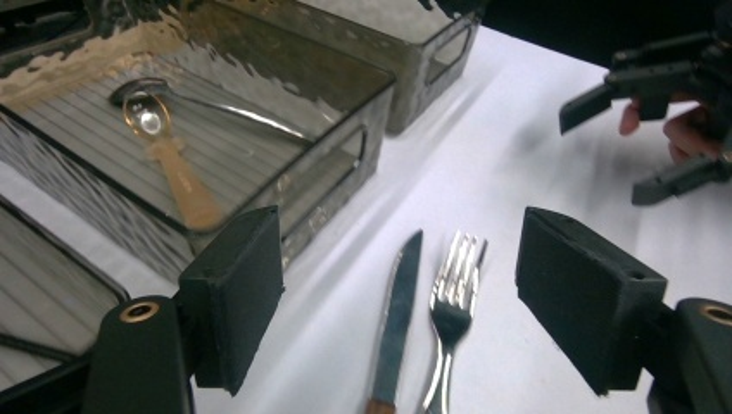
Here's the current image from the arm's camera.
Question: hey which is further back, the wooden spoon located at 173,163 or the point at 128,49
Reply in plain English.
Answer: Of the pair the wooden spoon located at 173,163 and the point at 128,49, the one farther out is the point at 128,49.

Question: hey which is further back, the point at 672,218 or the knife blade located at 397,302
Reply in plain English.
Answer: Of the pair the point at 672,218 and the knife blade located at 397,302, the one farther out is the point at 672,218.

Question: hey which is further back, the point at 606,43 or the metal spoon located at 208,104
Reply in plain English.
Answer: Of the pair the point at 606,43 and the metal spoon located at 208,104, the one farther out is the point at 606,43.

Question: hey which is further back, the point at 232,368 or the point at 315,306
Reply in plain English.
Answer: Of the pair the point at 232,368 and the point at 315,306, the one farther out is the point at 315,306.

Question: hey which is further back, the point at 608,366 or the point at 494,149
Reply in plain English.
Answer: Of the pair the point at 608,366 and the point at 494,149, the one farther out is the point at 494,149.

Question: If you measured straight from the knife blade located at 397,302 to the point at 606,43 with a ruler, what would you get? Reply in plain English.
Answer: Measured in 3D, the distance from the knife blade located at 397,302 to the point at 606,43 is 55.8 centimeters.

